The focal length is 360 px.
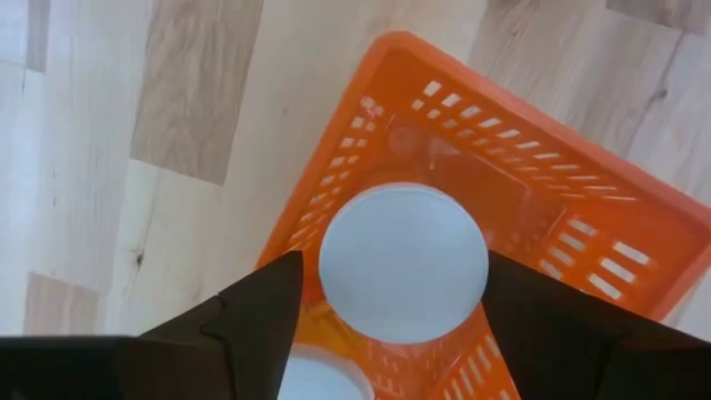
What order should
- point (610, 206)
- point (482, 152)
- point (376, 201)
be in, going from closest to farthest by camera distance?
point (376, 201) < point (610, 206) < point (482, 152)

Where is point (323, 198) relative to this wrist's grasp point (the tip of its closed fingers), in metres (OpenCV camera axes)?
(-0.022, -0.020, 0.020)

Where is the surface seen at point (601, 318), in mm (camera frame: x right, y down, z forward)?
(44, 21, 63)

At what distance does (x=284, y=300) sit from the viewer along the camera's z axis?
8.6 centimetres

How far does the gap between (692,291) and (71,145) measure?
29.3 cm

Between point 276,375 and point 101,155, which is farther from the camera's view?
point 101,155

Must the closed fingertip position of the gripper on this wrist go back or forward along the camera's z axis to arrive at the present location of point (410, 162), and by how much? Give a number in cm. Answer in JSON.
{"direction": "forward", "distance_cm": 4.7}

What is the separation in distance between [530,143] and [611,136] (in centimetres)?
6.6

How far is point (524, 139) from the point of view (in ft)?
0.360

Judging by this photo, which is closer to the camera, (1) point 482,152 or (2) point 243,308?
(2) point 243,308

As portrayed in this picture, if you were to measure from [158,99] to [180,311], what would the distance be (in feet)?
0.341

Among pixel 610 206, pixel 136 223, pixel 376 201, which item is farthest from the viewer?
pixel 136 223

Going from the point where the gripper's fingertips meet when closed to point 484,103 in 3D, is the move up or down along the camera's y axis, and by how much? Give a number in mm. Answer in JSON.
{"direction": "up", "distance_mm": 46}

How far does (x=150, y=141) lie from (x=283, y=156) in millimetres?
63

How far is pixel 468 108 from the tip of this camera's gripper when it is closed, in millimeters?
53

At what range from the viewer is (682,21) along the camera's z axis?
0.139 m

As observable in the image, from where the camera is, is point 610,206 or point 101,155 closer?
point 610,206

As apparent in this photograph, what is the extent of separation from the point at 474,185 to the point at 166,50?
14.6cm

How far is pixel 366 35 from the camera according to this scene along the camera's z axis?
0.486 feet

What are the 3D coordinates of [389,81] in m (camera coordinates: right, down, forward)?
(0.010, -0.037, 0.110)

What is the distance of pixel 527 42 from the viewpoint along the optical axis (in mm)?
144

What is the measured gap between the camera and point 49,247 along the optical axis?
18.0cm

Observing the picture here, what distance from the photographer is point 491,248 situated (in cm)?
16.2

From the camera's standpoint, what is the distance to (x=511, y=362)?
8.6cm

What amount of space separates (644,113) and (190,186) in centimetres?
19.9

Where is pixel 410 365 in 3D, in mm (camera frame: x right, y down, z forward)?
(27, 80, 177)

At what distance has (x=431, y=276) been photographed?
0.307 feet
